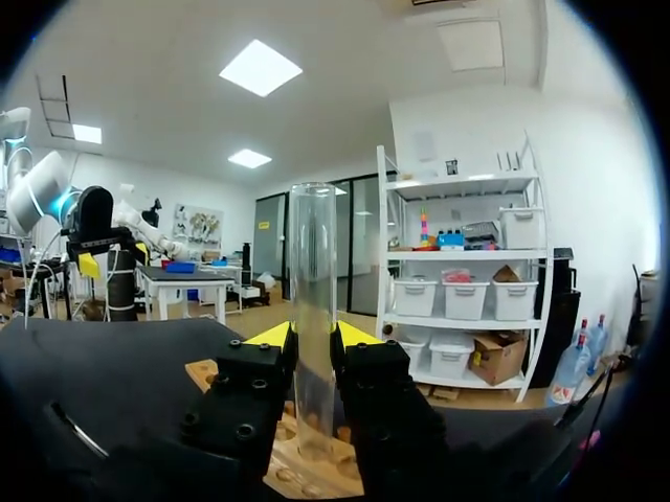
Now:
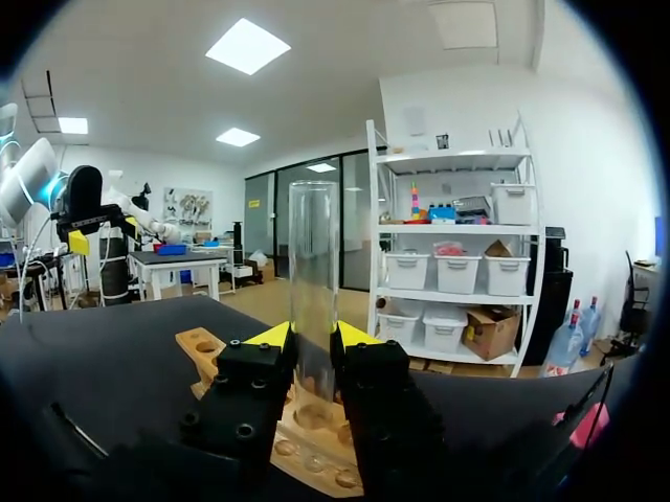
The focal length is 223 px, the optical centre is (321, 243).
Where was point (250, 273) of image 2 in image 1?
[258, 294]
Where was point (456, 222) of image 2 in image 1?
[465, 248]
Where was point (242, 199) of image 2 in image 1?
[252, 220]
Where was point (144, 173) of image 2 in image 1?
[156, 187]
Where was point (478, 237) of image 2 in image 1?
[487, 263]
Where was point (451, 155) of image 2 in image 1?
[460, 180]
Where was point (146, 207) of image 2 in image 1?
[156, 223]
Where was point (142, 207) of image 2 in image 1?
[152, 223]
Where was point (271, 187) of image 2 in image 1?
[281, 209]
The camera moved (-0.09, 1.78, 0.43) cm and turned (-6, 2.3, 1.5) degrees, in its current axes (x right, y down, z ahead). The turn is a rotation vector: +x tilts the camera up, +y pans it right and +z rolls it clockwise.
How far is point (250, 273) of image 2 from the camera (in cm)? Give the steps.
Same point in image 1: (258, 294)
Lens distortion: small
Without the rotation = (258, 294) rotated by (6, -2.3, -1.5) degrees = (251, 272)
Disparity in x = 251 - 250 = 1 px, too small to triangulate
Depth by eye: about 374.0 cm
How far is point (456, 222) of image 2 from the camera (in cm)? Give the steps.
Same point in image 1: (465, 248)
Lens distortion: too large to triangulate
Depth by eye: about 119.9 cm
